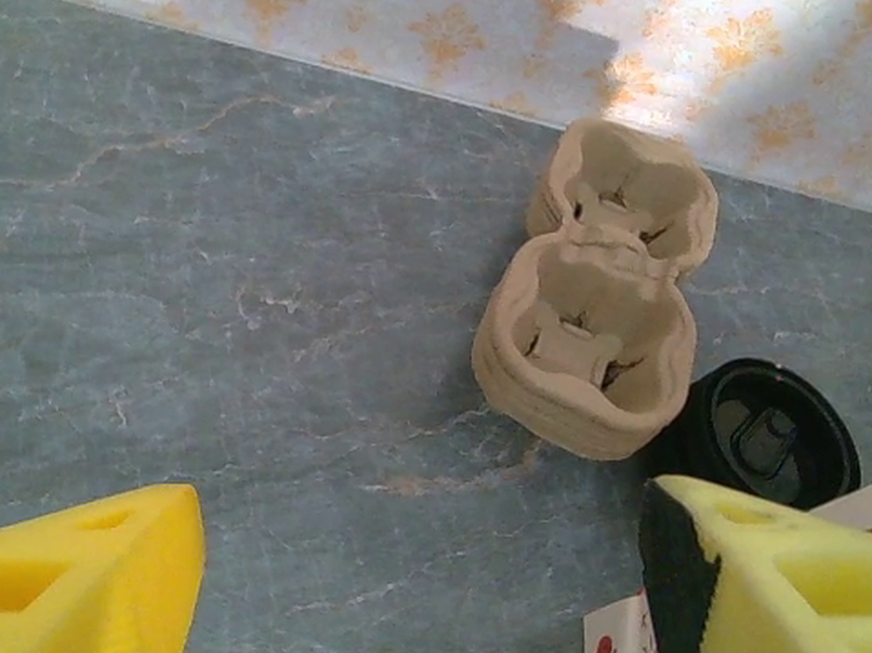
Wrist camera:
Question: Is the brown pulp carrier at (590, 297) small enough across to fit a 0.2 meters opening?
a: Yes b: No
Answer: a

